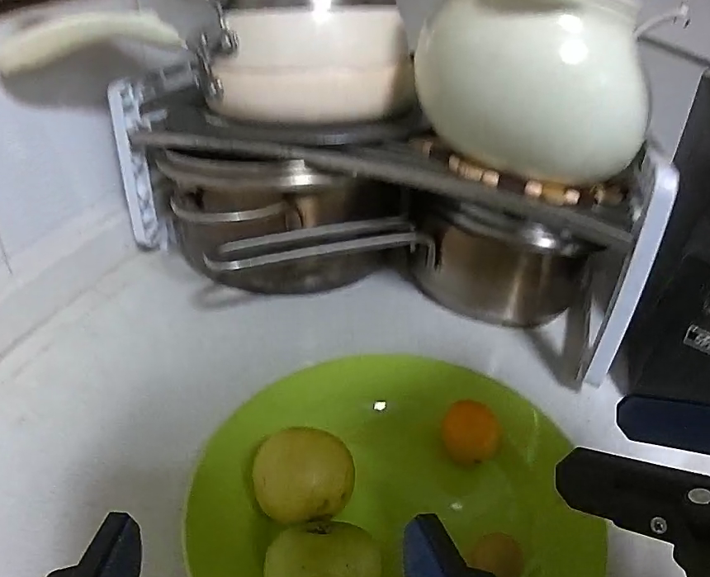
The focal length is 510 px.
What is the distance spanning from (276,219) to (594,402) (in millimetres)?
257

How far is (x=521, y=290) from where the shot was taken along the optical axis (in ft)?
1.202

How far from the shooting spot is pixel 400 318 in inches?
15.39

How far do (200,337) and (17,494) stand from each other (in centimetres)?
17.2

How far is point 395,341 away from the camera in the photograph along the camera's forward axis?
0.366m

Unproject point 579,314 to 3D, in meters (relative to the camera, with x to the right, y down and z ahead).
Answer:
(0.197, 0.014, 0.416)

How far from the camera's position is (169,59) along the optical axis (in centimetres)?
42.6

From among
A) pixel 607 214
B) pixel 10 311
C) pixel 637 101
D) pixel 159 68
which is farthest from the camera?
pixel 159 68

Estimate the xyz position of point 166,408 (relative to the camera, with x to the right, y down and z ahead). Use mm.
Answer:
(-119, 74, 298)

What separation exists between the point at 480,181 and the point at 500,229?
5.4 centimetres

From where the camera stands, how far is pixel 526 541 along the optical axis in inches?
9.09

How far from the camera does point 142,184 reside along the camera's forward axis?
408 millimetres

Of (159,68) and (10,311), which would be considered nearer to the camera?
(10,311)

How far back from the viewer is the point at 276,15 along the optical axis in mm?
310

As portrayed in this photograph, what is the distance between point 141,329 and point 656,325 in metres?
0.375

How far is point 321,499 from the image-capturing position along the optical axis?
211mm

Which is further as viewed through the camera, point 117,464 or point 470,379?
point 470,379

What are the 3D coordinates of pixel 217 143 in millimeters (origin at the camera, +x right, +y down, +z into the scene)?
(-92, -105, 338)

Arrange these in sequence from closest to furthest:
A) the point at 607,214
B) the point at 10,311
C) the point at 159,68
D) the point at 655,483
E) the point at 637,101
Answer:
the point at 655,483 < the point at 637,101 < the point at 607,214 < the point at 10,311 < the point at 159,68

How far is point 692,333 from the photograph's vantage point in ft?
0.959

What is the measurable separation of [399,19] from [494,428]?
0.291 metres

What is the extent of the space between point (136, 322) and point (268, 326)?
0.105 metres
